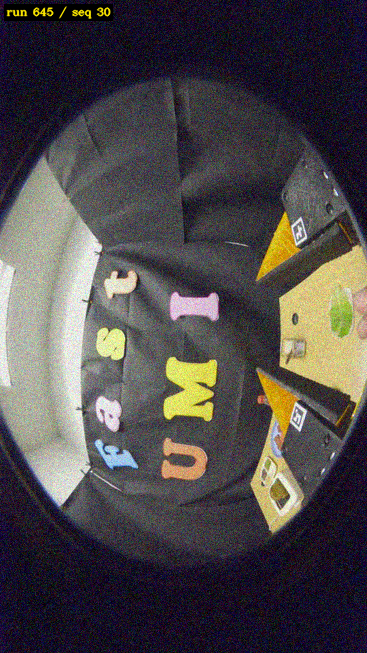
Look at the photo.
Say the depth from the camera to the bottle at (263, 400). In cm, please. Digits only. 50.0
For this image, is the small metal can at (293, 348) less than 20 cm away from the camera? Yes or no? no
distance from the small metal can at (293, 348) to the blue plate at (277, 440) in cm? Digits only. 47.4
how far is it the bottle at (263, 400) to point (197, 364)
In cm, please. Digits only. 46.5
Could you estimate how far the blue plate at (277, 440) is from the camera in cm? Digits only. 51.4
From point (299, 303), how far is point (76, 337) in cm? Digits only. 154.0
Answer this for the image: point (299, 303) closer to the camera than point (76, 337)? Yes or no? yes
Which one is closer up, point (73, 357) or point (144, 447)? point (144, 447)
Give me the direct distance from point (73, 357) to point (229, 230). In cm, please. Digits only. 147.1
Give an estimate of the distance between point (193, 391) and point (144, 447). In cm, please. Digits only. 54.1
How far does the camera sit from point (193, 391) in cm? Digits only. 84.7
